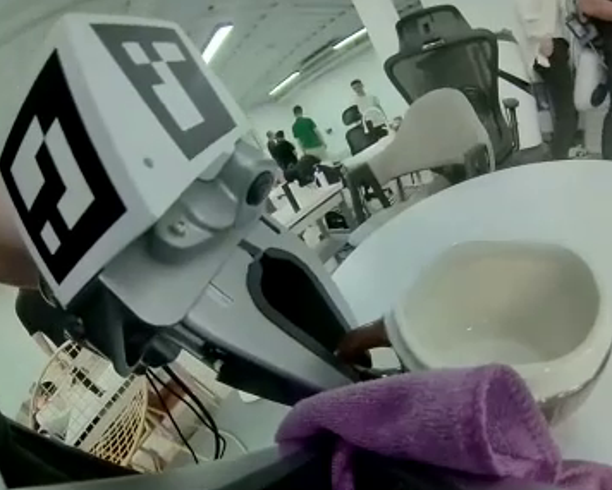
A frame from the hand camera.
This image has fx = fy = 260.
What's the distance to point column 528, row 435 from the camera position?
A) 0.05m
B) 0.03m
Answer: A
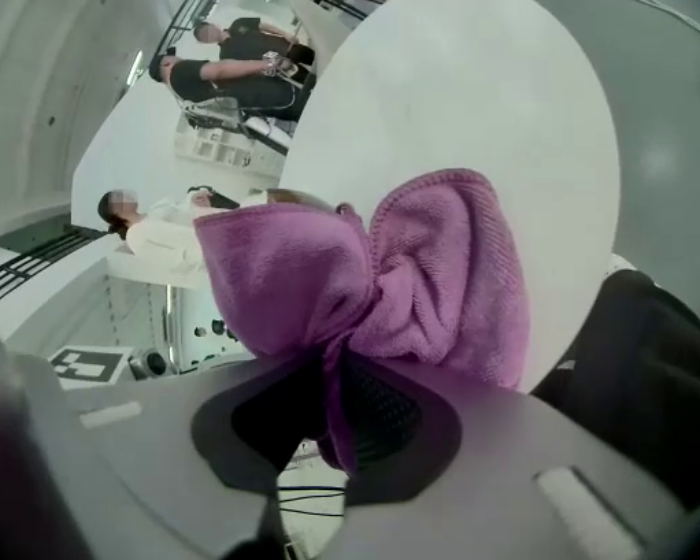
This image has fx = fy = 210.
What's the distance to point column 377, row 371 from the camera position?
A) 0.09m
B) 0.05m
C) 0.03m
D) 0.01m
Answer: A
